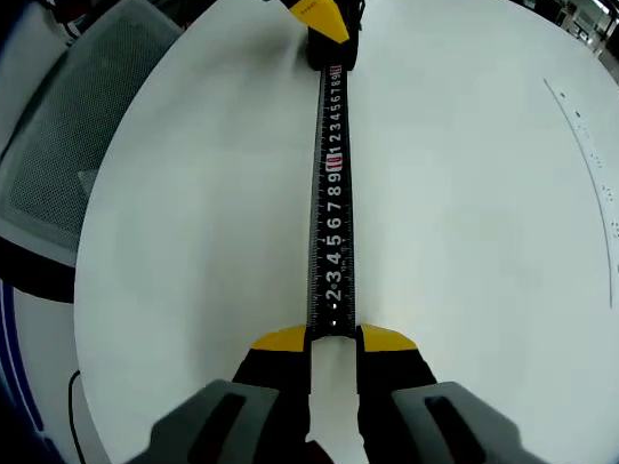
The tape measure measures 2 centimetres across.
Along the camera's viewing axis, the tape measure is 11 centimetres out.
